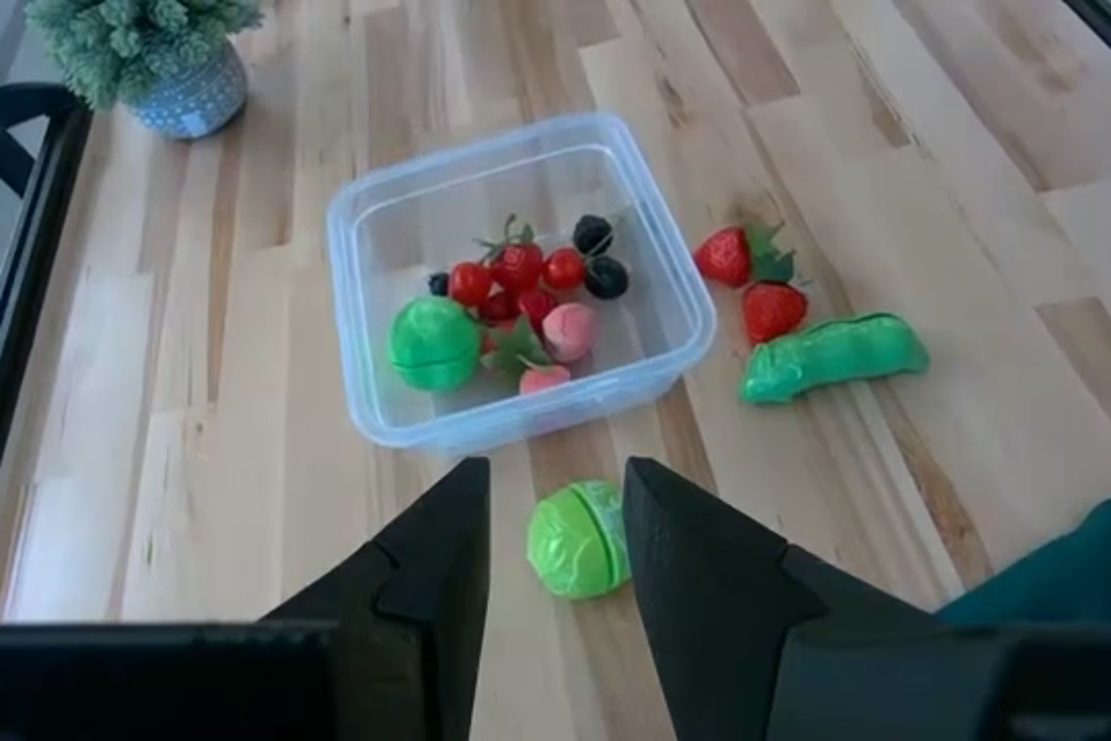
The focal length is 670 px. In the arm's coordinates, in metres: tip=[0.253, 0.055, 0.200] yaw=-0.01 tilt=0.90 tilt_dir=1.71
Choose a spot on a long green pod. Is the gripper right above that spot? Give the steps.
Long green pod: pixel (830, 355)
Where the gripper would land: (624, 672)
Offset right in the image: about 0.112 m
Offset up in the image: about 0.137 m
Image right, in the arm's axes = (cos(yaw), sin(yaw)) = (cos(-0.01), sin(-0.01)) = (1.000, -0.010)
Image up, in the arm's axes = (-sin(yaw), cos(yaw)) = (0.010, 1.000)
Move = offset right * image right + offset up * image up = 0.112 * (1.000, -0.010) + 0.137 * (0.010, 1.000) = (0.113, 0.136) m
Target = tip + move = (0.253, 0.055) + (0.113, 0.136) = (0.366, 0.191) m
Length of the move = sqrt(0.113^2 + 0.136^2) = 0.177 m
Lined up (within 0.02 m)? 0.177 >= 0.02, so no
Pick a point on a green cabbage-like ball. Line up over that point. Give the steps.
Green cabbage-like ball: pixel (575, 540)
Where the gripper would land: (624, 672)
Offset right in the image: about -0.015 m
Offset up in the image: about 0.049 m
Image right, in the arm's axes = (cos(yaw), sin(yaw)) = (cos(-0.01), sin(-0.01)) = (1.000, -0.010)
Image up, in the arm's axes = (-sin(yaw), cos(yaw)) = (0.010, 1.000)
Move = offset right * image right + offset up * image up = -0.015 * (1.000, -0.010) + 0.049 * (0.010, 1.000) = (-0.015, 0.049) m
Target = tip + move = (0.253, 0.055) + (-0.015, 0.049) = (0.238, 0.104) m
Length of the move = sqrt((-0.015)^2 + 0.049^2) = 0.051 m
Lined up to begin with (within 0.02 m)? 0.051 >= 0.02, so no
